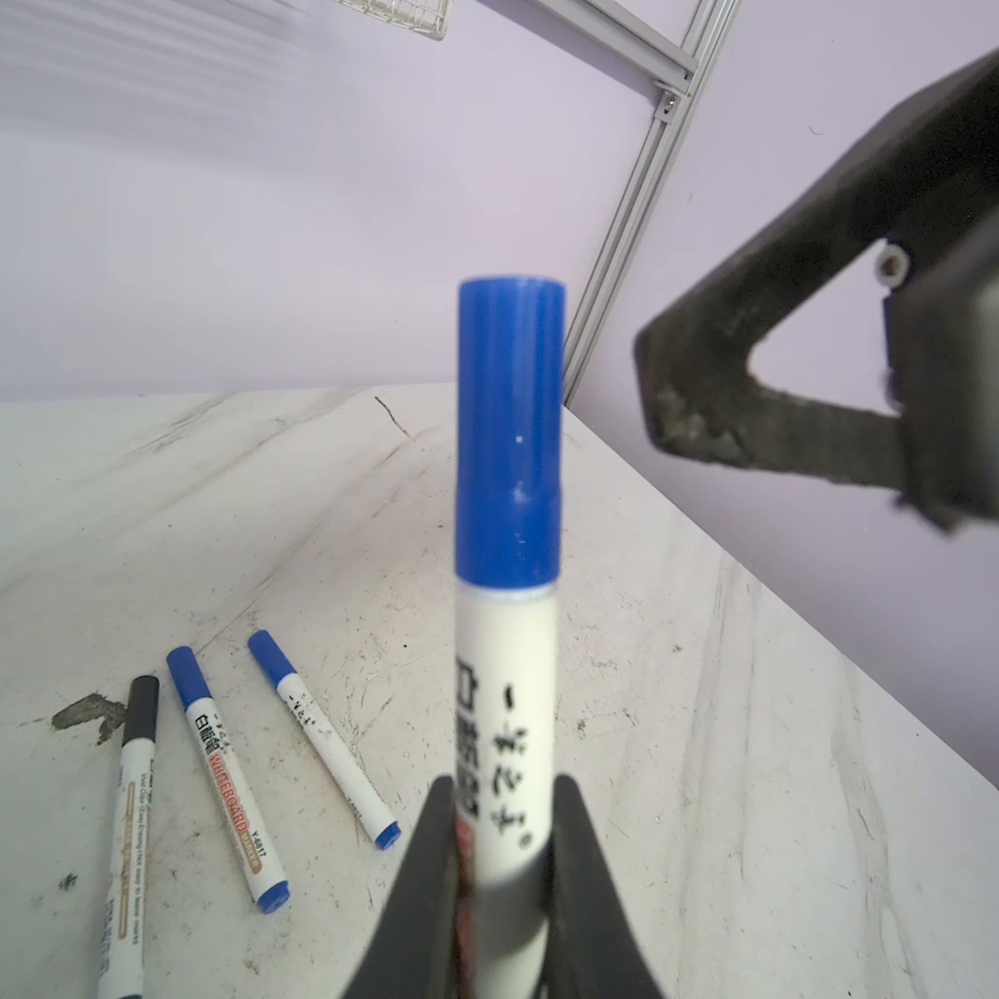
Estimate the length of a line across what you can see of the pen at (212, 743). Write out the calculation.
Real span ≈ 13.8 cm
Endpoints: (176, 648), (277, 909)
Span in pixels = √((277 - 176)² + (909 - 648)²) = 280 px
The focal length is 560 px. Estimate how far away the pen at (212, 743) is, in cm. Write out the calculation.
Distance from the camera = focal length · real span / span in pixels = 560 · 13.8 / 280 = 27.6 cm
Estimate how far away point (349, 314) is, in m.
0.563
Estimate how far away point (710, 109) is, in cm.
64.4
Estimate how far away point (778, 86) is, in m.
0.592
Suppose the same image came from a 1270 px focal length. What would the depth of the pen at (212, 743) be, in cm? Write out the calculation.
Distance from the camera = focal length · real span / span in pixels = 1270 · 13.8 / 280 = 62.6 cm
